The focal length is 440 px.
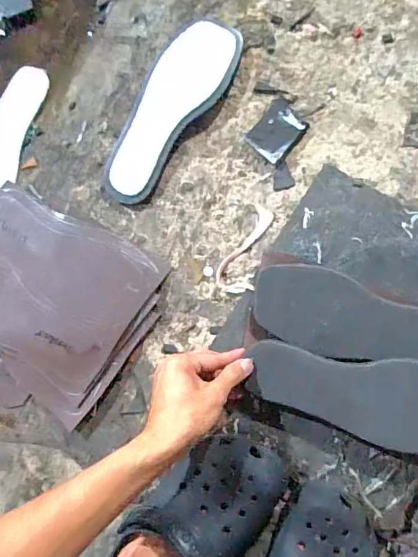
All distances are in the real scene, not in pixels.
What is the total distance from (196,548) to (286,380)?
18.9cm

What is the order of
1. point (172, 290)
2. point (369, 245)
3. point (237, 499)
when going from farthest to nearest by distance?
point (172, 290), point (369, 245), point (237, 499)

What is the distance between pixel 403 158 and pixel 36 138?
19.00 inches

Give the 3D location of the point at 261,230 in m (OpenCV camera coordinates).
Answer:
(0.062, -0.057, 0.525)

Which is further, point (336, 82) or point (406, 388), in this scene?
point (336, 82)

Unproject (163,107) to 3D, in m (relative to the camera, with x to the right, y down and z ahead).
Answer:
(-0.055, -0.206, 0.545)

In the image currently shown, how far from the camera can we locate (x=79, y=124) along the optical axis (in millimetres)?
588

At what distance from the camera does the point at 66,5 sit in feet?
2.118

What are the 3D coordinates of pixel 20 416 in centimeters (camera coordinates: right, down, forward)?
(-22.7, 16.8, 53.6)

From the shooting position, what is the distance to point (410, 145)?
1.683ft

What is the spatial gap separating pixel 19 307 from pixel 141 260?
0.511ft

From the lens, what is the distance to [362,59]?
536mm

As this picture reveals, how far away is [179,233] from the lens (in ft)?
1.770

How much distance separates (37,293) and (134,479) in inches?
10.38

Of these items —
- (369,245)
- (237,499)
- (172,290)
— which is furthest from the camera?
(172,290)

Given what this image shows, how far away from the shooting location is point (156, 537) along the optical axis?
44.1 cm

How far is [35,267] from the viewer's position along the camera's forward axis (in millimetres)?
540

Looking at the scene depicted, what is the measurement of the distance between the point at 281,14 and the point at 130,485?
55.5 cm

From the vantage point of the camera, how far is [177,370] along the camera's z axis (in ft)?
1.384

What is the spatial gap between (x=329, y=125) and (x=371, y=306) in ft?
0.752

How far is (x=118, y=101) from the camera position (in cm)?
56.5

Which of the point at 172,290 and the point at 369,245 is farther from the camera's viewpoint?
the point at 172,290

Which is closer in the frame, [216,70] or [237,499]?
[237,499]
